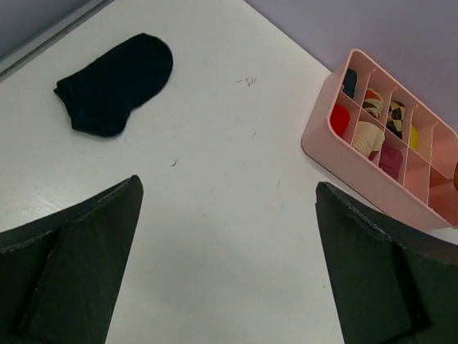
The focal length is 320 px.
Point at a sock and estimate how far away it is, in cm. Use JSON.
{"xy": [98, 95], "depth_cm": 40.9}
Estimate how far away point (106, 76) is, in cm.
42.5
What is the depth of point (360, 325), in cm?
9.5
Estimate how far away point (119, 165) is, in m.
0.40
